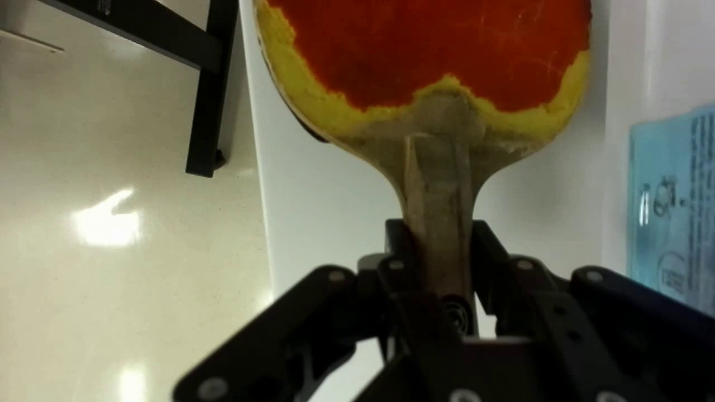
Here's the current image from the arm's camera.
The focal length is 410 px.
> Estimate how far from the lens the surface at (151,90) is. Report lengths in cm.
The surface at (151,90) sits about 119.2 cm away.
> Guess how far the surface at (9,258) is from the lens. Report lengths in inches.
51.4 in, roughly.
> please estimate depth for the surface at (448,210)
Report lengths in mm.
Around 143 mm.
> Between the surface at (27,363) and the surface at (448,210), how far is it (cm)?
169.2 cm
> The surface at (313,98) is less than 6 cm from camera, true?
No.
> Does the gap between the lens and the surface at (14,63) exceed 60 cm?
Yes.
